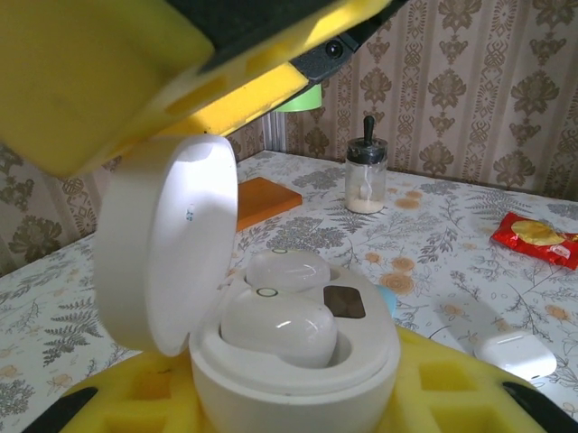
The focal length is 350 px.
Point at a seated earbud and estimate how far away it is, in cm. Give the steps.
Pixel: (285, 325)
Endpoints: (227, 307), (336, 343)
Size in the image = sqrt((336 - 227)^2 + (343 - 307)^2) = 115 px
Physical size ≈ 2.0 cm
Distance = focal length * physical size / size in the image = 350 * 2.0 / 115 = 6.1 cm
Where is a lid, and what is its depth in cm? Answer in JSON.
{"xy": [165, 274], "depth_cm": 6.5}
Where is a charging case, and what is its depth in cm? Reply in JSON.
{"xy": [179, 289], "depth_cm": 6.9}
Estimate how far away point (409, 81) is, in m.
0.687
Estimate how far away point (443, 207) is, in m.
0.575
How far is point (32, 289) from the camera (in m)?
0.433
